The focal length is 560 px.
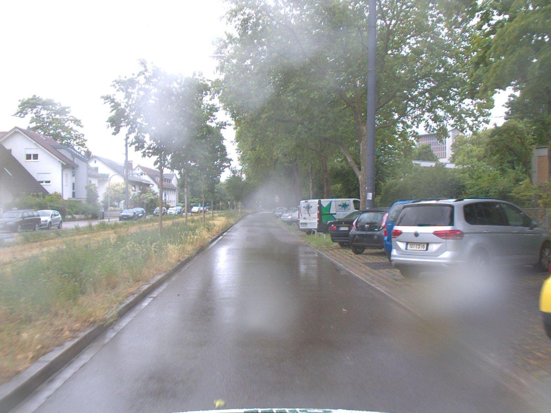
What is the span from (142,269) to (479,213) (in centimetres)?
668

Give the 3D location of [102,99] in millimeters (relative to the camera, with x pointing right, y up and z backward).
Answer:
(-5289, 3107, -16808)

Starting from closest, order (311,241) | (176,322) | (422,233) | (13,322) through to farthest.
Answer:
(13,322), (176,322), (422,233), (311,241)

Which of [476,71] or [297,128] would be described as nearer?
[476,71]

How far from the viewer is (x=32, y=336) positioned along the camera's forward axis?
5746 millimetres

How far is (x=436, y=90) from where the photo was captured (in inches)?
1061

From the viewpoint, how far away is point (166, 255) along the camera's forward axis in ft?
44.7

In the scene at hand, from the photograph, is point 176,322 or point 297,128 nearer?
point 176,322

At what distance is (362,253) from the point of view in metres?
18.2

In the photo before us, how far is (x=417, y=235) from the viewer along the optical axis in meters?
11.2

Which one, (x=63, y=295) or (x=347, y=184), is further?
(x=347, y=184)

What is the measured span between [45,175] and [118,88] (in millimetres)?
58726

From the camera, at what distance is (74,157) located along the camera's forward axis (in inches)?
2949

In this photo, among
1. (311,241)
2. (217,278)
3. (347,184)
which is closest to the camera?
(217,278)

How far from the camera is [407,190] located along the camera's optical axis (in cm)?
3230

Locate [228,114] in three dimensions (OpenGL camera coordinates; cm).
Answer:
(-276, 521, -3275)

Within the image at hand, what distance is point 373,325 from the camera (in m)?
7.31

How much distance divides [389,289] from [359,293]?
73 cm

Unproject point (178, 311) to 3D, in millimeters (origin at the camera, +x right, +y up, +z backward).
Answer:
(-1408, -1454, -8037)

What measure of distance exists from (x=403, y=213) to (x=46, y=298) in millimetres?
7025

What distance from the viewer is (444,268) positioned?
35.8ft

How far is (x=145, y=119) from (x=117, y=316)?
1132 cm

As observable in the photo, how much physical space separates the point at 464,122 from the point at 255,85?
10.4 metres
